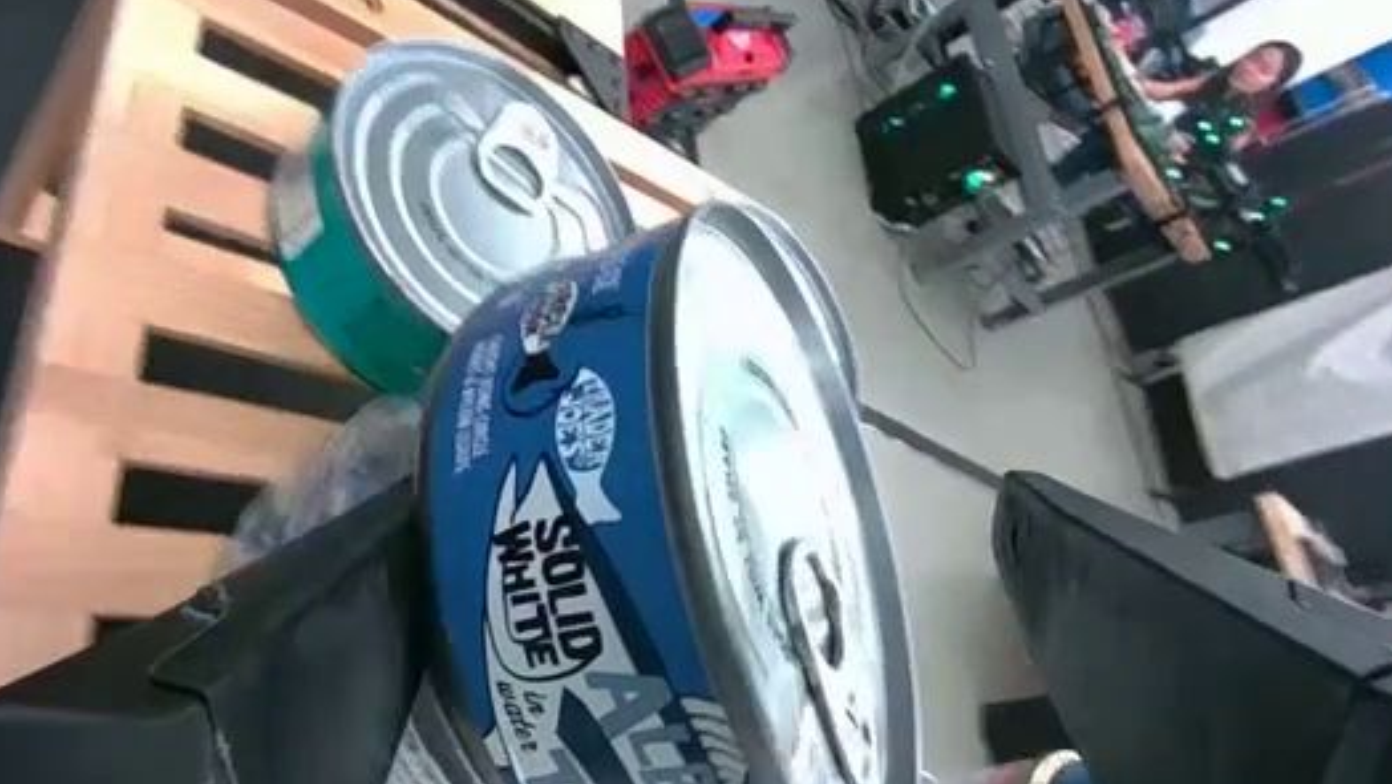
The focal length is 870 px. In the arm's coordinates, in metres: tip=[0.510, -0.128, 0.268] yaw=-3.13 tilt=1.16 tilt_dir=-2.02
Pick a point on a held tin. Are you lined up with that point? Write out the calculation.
Held tin: at (665, 538)
Where the gripper would land if lowered straight down: (345, 673)
Offset right in the picture: about -0.025 m, after correcting for the viewing angle (in raw pixels, the point is right of the landing spot)
Offset up in the picture: about -0.014 m, after correcting for the viewing angle (in raw pixels, the point is above the landing spot)
Picture right, in the arm's axes = (cos(yaw), sin(yaw)) = (cos(-3.13), sin(-3.13)) = (-1.000, -0.012)
Picture up, in the arm's axes = (-sin(yaw), cos(yaw)) = (0.012, -1.000)
Move = offset right * picture right + offset up * picture up = -0.025 * (-1.000, -0.012) + (-0.014) * (0.012, -1.000) = (0.025, 0.014) m
Goal = tip + move = (0.510, -0.128) + (0.025, 0.014) = (0.535, -0.114) m
Distance to move = sqrt(0.025^2 + 0.014^2) = 0.029 m
Lined up (within 0.02 m)? 0.029 >= 0.02, so no
